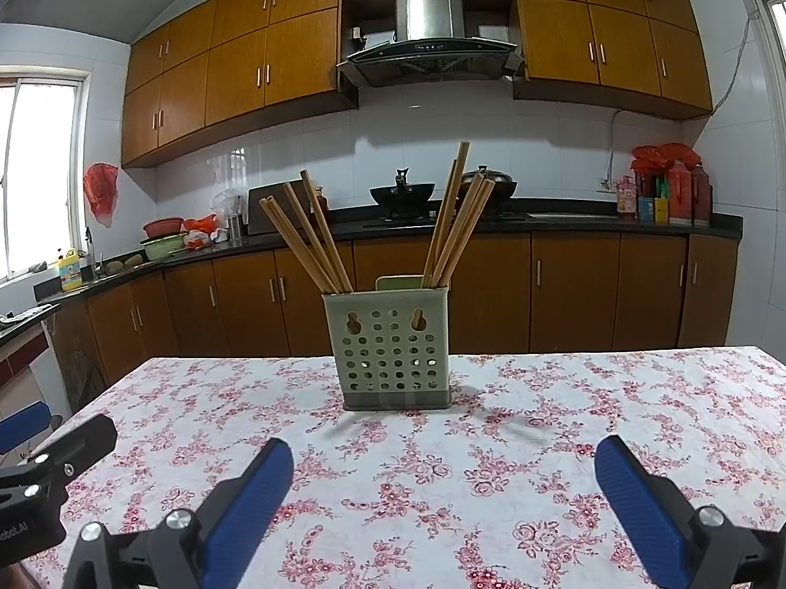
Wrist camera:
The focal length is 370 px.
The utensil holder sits 40 centimetres from the camera.
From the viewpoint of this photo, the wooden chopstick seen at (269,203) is 29 centimetres away.
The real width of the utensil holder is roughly 13 centimetres.
